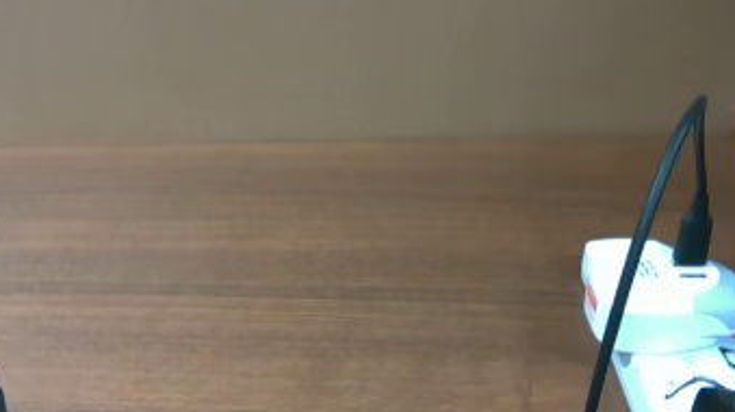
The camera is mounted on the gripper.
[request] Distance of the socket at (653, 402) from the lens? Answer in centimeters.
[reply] about 32.3 cm
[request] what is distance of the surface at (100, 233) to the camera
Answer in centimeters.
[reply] about 50.9 cm
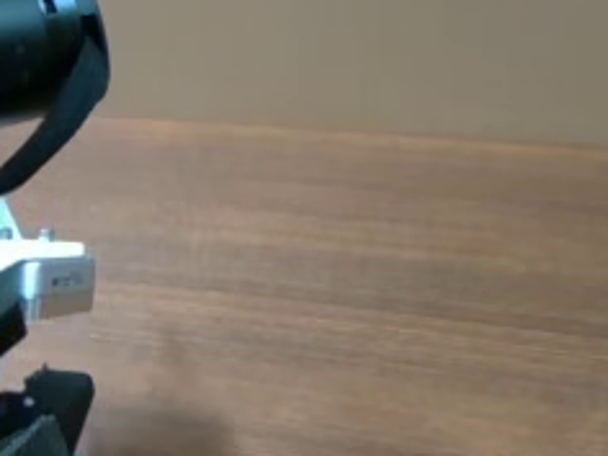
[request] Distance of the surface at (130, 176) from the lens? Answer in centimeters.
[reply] about 63.8 cm
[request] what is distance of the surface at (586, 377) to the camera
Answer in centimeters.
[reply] about 38.3 cm
